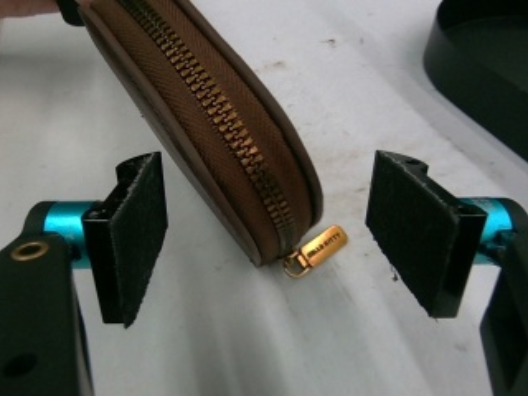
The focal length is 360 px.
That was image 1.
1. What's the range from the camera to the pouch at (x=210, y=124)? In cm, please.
10.5 centimetres
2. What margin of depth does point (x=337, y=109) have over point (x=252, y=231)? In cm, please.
10.6 centimetres
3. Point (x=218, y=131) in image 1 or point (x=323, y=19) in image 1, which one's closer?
Point (x=218, y=131) in image 1
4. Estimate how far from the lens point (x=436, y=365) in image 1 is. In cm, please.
12.8 centimetres
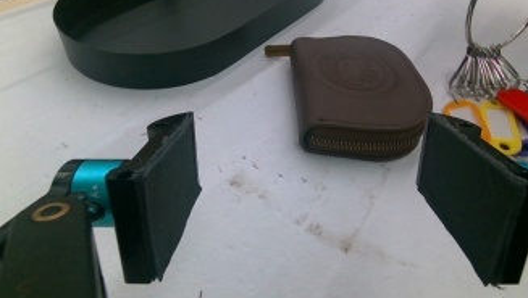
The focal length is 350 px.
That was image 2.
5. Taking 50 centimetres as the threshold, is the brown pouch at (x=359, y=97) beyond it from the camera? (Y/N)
N
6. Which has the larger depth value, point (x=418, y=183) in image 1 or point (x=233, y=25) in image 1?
Point (x=233, y=25) in image 1
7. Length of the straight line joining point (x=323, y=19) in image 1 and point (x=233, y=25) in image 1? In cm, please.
7.6 centimetres
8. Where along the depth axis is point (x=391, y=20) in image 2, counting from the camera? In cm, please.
34.6 centimetres
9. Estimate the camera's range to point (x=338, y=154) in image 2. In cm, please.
21.2 centimetres
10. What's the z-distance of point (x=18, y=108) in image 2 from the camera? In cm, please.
23.7 centimetres
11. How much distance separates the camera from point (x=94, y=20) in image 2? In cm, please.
31.4 centimetres
